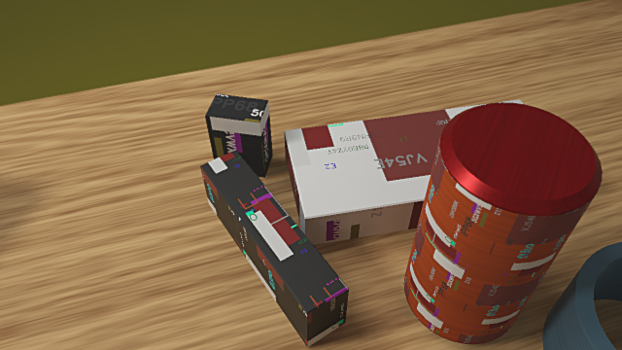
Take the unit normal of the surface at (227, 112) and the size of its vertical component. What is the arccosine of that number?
1°.
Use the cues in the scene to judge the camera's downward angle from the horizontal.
47°.
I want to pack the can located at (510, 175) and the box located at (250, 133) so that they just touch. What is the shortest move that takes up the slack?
119 millimeters.
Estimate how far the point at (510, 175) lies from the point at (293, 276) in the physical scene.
121 millimeters.
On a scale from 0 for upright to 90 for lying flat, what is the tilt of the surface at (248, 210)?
90°.
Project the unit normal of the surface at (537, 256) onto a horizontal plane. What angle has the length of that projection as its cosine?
0°.
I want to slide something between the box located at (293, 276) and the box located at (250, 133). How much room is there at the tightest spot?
13 millimeters.
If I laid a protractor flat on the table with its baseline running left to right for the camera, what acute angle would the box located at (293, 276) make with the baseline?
56°.
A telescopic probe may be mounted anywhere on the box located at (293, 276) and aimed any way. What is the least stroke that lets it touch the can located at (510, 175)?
38 millimeters.
